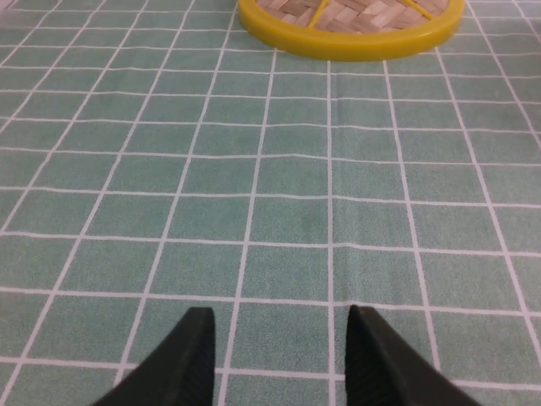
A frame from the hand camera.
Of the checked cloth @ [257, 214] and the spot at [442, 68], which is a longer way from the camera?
The spot at [442, 68]
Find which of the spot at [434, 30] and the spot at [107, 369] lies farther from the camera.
The spot at [434, 30]
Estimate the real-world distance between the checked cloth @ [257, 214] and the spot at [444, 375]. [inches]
5.3 inches
